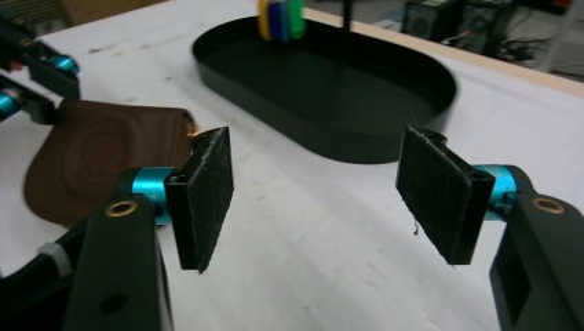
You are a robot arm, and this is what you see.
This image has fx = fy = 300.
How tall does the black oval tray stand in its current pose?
0.029 m
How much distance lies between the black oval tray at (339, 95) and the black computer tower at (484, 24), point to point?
1.421 m
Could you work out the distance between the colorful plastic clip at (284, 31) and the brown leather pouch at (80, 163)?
0.271 m
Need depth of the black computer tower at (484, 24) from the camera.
1.321 m
